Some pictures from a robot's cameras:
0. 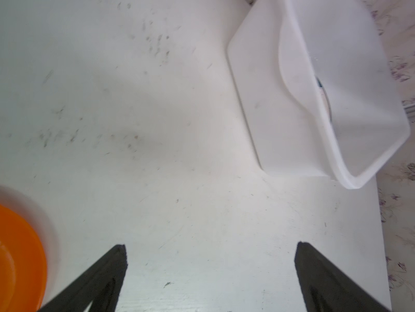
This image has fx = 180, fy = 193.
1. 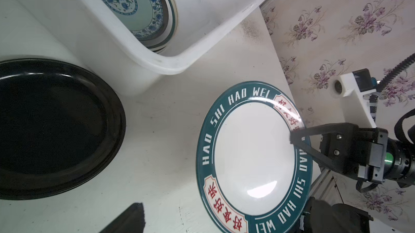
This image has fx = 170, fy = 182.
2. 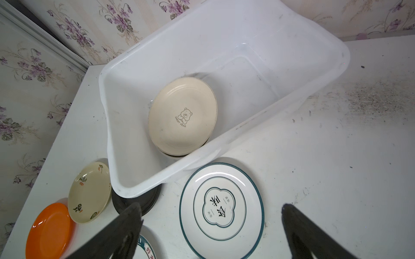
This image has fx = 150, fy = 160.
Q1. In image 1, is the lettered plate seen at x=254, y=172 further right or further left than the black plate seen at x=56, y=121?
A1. right

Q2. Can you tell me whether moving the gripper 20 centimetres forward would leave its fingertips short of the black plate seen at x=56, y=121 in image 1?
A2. no

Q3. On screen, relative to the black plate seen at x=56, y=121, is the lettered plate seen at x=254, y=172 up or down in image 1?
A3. down

